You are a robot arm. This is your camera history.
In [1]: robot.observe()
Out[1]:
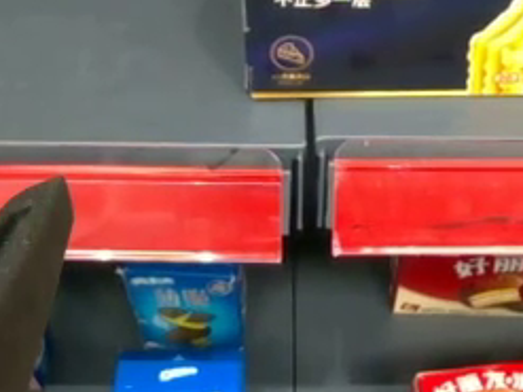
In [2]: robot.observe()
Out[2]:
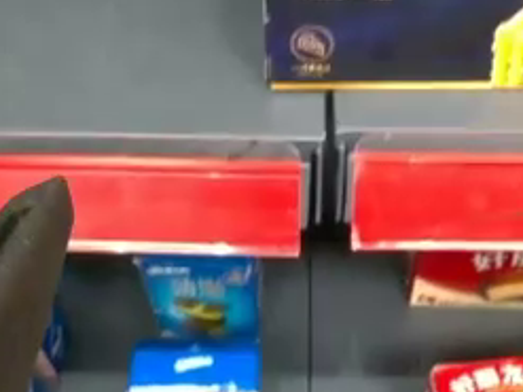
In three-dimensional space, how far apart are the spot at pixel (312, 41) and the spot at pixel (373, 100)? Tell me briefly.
Just about 0.035 m.
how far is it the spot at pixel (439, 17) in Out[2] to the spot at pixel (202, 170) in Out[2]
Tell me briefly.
I get 0.104 m.
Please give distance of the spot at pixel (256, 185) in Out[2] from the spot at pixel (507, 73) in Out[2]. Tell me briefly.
They're about 0.107 m apart.
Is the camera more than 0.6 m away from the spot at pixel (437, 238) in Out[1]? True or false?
false
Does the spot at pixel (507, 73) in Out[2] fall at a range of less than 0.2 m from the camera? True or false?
false
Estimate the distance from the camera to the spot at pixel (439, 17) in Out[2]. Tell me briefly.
I'd say 0.250 m.
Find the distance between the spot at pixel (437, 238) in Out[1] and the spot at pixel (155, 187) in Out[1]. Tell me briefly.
0.113 m
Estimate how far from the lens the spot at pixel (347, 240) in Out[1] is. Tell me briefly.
Close to 0.274 m.
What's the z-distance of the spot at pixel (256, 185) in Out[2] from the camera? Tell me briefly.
Maybe 0.264 m.
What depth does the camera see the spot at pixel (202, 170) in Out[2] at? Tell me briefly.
Depth: 0.264 m.
